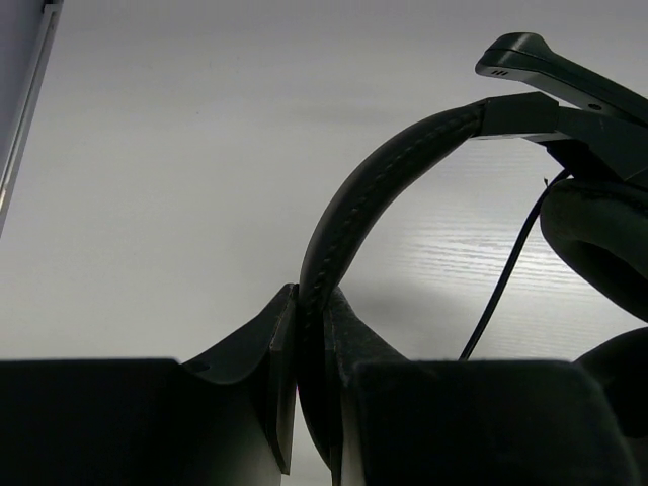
For this image, is the point at (193, 205) less than 200 mm away from the camera?

no

Quick one: the point at (36, 143) or the point at (527, 210), which is farther out from the camera?

The farther one is the point at (36, 143).

What distance separates the point at (173, 69) from the camera (mm)?

About 431 mm.

